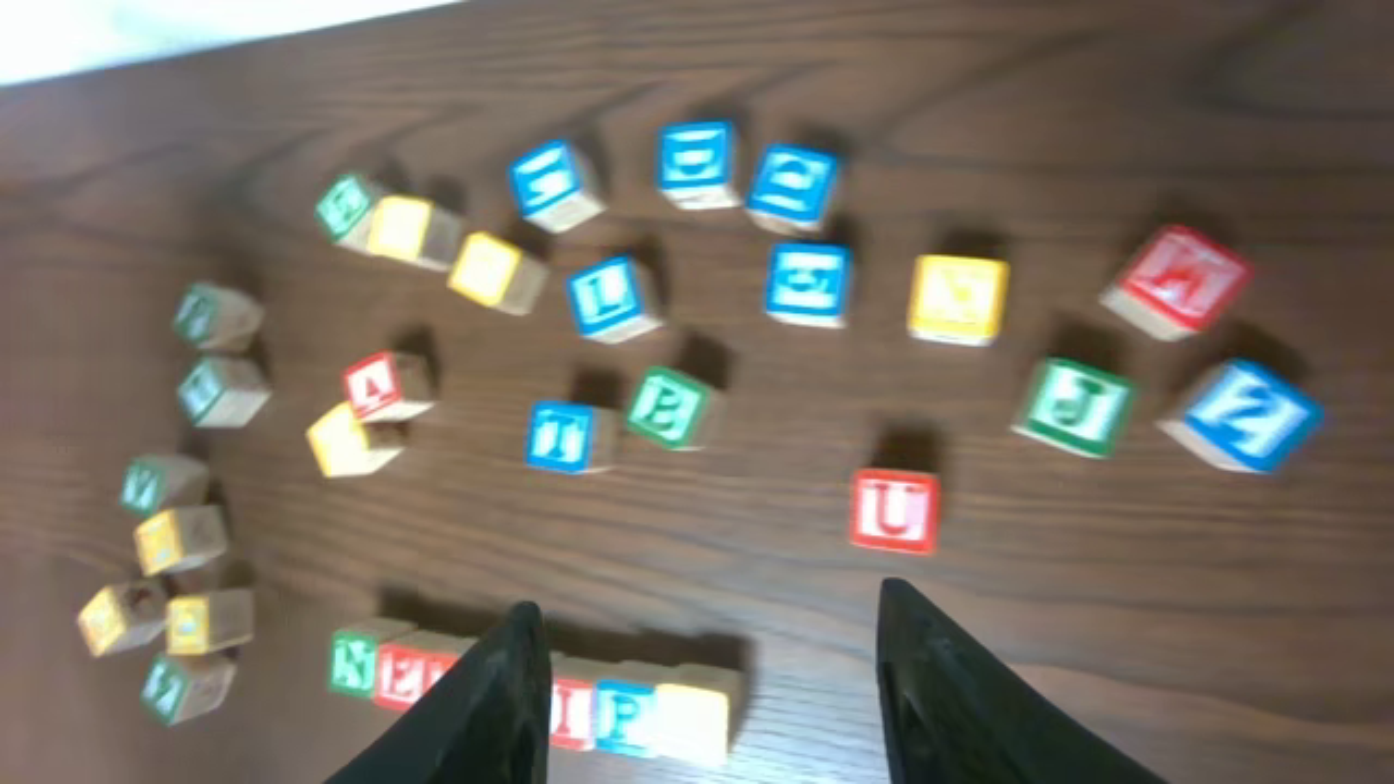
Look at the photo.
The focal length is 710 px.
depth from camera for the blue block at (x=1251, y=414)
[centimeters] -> Looks like 24.3 cm.
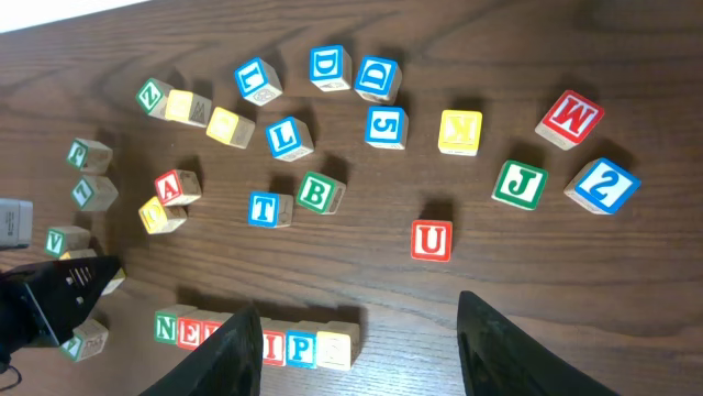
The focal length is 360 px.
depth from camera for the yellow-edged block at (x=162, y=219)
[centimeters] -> Looks like 36.7 cm.
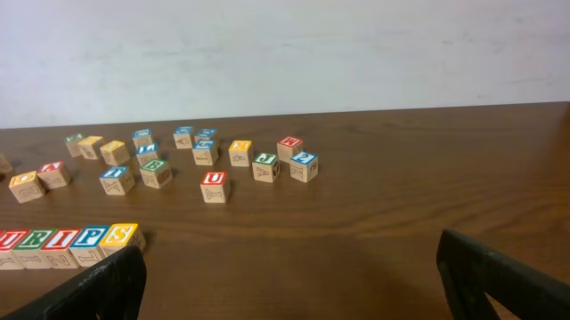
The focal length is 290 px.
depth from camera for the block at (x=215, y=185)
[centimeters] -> Looks like 37.0 cm.
